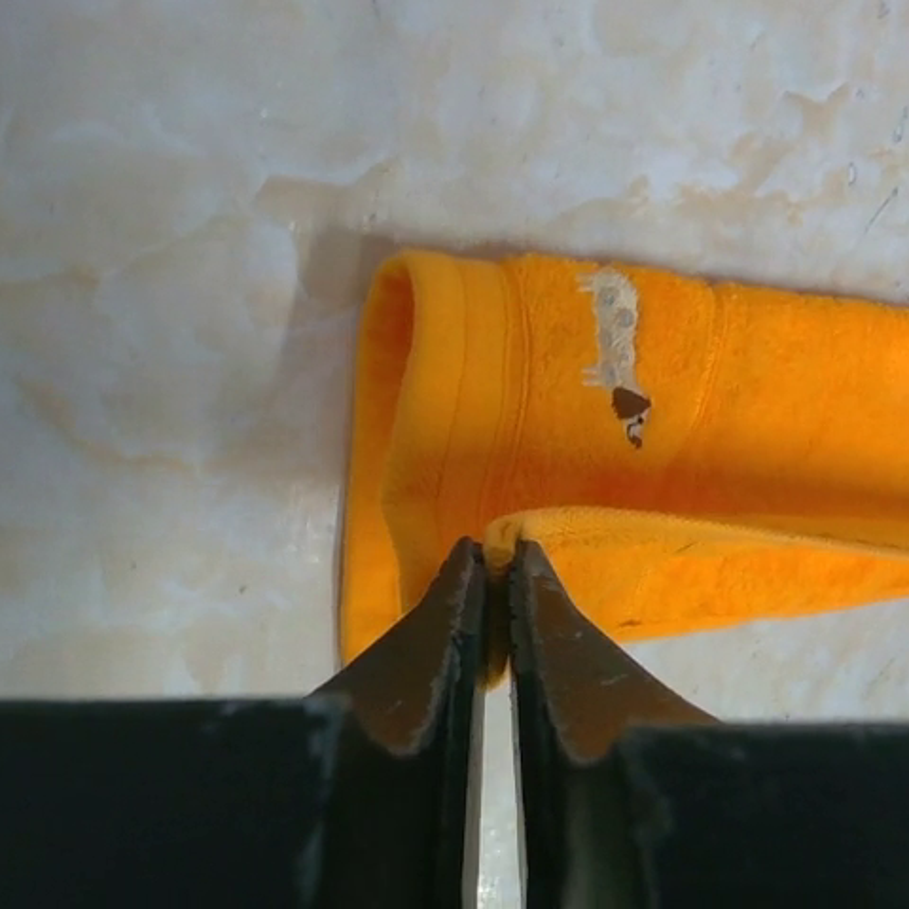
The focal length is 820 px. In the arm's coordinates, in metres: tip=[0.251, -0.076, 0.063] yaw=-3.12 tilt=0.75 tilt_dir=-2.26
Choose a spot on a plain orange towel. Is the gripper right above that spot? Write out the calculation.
Plain orange towel: at (766, 453)
Where the gripper would land: (403, 491)
Offset right in the picture ≈ 0.131 m
Offset up in the picture ≈ -0.016 m (measured in the arm's xy plane; from this camera angle, the point appears above the landing spot)
Picture right, in the arm's axes = (cos(yaw), sin(yaw)) = (cos(-3.12), sin(-3.12)) = (-1.000, -0.022)
Picture up, in the arm's axes = (-sin(yaw), cos(yaw)) = (0.022, -1.000)
Move = offset right × picture right + offset up × picture up = 0.131 × (-1.000, -0.022) + (-0.016) × (0.022, -1.000) = (-0.131, 0.013) m
Goal = tip + move = (0.251, -0.076) + (-0.131, 0.013) = (0.120, -0.063) m
Distance to move = √((-0.131)² + 0.013²) = 0.132 m
Lined up (within 0.02 m)? 0.132 ≥ 0.02, so no
